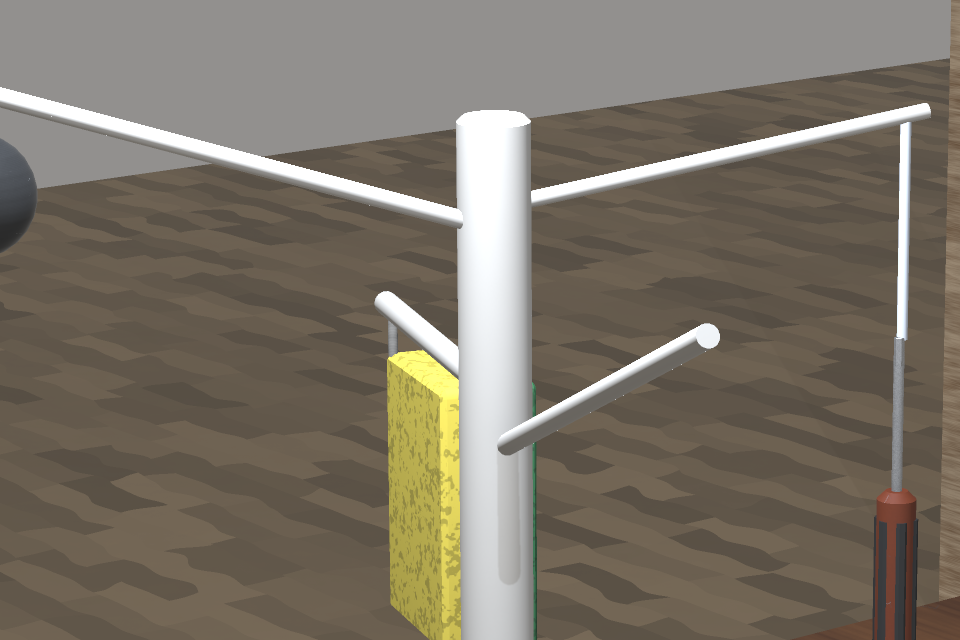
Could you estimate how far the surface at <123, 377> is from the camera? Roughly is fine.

Maybe 15 feet.

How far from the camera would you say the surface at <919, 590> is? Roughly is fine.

I'd estimate 12 feet.

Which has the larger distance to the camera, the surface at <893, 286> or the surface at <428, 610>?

The surface at <893, 286> is further away.

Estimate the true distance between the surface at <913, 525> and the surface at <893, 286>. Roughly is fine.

12 feet or so.

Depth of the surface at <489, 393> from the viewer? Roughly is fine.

It's 4 feet away.

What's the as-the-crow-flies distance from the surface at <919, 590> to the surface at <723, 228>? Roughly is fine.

Somewhere around 6 feet.

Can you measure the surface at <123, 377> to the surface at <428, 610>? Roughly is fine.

That's roughly 11 feet.

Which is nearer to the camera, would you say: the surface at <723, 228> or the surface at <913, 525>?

The nearer one is the surface at <913, 525>.

